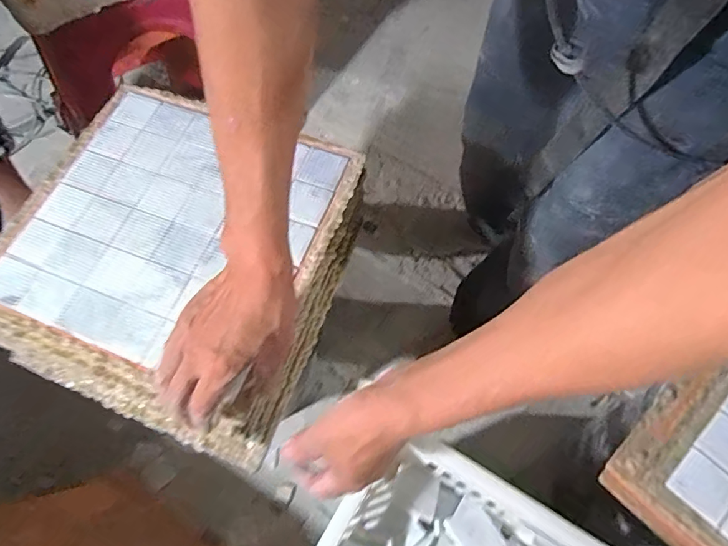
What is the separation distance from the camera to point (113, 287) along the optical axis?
1.563ft

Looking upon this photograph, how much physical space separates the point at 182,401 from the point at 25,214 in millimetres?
320

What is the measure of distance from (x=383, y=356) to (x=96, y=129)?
63.1 centimetres

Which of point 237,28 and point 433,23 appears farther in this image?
point 433,23

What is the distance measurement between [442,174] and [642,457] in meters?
0.79

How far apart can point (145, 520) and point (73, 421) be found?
0.32 metres

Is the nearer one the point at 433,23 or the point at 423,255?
the point at 423,255

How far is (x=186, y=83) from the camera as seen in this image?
1.33 meters

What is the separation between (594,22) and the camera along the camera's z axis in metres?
0.41

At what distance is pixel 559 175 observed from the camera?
497 mm

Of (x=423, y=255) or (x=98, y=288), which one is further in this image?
(x=423, y=255)

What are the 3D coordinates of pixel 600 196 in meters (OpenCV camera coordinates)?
(0.219, -0.071, 0.472)

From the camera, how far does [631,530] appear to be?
0.63 metres

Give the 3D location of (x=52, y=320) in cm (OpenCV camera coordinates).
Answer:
(-31.4, 4.7, 45.5)

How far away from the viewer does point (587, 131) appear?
0.45 m

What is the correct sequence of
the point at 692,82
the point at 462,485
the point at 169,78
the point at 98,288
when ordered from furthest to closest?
the point at 169,78 > the point at 462,485 > the point at 98,288 > the point at 692,82

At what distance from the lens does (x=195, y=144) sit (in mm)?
553

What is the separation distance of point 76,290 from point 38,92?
41.20 inches

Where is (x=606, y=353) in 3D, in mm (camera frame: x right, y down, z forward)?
(107, 36, 225)

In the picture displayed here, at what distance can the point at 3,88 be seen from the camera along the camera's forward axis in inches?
45.77

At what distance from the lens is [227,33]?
25.7 cm

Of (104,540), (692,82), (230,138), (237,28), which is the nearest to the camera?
(237,28)

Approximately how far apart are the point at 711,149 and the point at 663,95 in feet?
0.19
